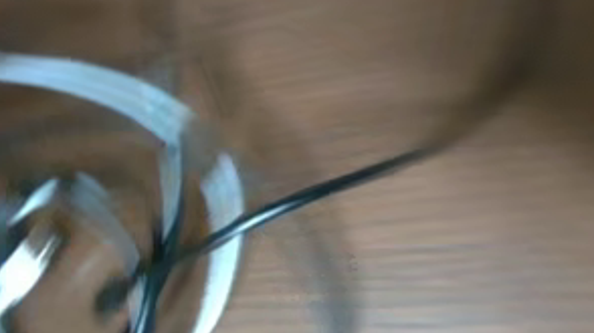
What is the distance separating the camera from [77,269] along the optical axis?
272 mm

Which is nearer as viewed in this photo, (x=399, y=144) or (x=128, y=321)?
(x=399, y=144)

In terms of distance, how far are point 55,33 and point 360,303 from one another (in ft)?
0.552

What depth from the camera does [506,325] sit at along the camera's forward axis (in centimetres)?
21.1

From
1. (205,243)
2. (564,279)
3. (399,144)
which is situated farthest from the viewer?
(205,243)

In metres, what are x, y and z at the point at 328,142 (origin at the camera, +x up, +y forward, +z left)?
(0.009, 0.241, -0.012)

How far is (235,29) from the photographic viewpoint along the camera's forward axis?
26.0 centimetres

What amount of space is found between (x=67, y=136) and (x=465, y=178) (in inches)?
6.34

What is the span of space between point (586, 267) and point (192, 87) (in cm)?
16.0

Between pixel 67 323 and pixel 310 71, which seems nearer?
pixel 310 71

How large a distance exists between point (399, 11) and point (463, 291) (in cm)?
10.3

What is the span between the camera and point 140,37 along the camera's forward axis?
0.898ft

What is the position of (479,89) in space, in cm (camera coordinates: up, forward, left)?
(2.7, 22.4, -6.4)

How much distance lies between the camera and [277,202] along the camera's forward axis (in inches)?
9.65

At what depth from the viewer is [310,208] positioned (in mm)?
241

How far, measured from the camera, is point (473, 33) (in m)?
0.227

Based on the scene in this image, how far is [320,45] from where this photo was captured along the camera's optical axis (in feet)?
0.809

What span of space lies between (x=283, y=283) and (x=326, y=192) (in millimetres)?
37

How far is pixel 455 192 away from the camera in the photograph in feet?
0.730

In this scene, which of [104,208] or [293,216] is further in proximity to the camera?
[104,208]

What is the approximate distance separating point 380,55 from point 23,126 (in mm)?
152

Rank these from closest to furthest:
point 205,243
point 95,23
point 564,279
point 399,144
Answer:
point 564,279
point 399,144
point 205,243
point 95,23

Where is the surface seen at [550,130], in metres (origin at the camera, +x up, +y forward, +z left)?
(0.012, 0.214, -0.086)
